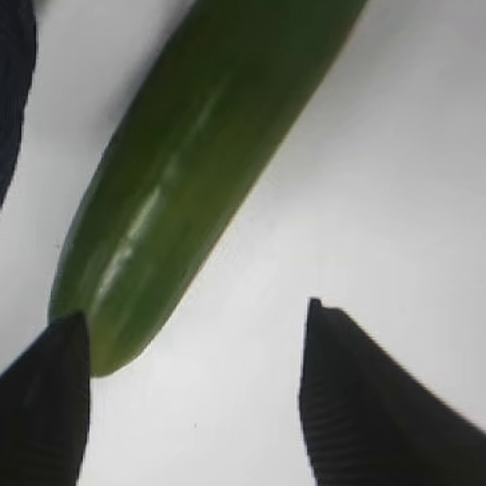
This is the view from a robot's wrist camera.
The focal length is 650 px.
The fingertips would draw level with the cucumber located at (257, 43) after a forward move of 3.4 inches.
In the wrist camera view, aligning the jaws with the cucumber takes a move of 0.7 inches to the right and 1.7 inches up.
